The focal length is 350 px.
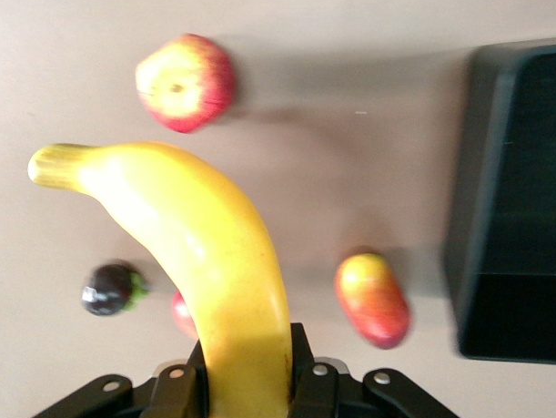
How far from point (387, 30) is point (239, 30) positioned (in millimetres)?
117

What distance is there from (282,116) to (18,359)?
644mm

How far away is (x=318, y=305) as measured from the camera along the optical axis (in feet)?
1.396

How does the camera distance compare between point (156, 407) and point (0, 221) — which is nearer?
point (156, 407)

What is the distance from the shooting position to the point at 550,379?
42.3 cm

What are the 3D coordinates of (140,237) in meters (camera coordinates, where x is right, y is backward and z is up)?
(-0.047, -0.119, -0.010)

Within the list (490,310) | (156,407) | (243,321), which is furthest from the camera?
(490,310)

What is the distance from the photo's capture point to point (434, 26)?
0.263 metres

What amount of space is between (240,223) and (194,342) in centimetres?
44.5

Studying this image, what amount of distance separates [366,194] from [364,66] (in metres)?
0.118

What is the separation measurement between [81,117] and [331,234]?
281 millimetres

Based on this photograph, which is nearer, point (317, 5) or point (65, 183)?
point (65, 183)

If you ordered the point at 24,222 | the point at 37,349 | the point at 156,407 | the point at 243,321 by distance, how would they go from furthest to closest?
the point at 37,349
the point at 24,222
the point at 243,321
the point at 156,407

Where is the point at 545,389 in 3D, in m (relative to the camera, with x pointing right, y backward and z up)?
(0.331, -0.433, -0.223)

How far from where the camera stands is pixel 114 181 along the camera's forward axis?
11.9 centimetres

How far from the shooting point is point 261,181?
1.162ft

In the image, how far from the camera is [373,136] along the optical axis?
31.3cm

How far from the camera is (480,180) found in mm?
247

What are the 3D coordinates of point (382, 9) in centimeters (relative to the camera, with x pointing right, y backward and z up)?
(7.9, -26.3, 15.0)

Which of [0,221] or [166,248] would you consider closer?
[166,248]

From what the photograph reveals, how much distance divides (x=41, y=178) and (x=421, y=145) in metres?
0.283

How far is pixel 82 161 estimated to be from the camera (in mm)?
126

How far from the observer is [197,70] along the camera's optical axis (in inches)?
10.08
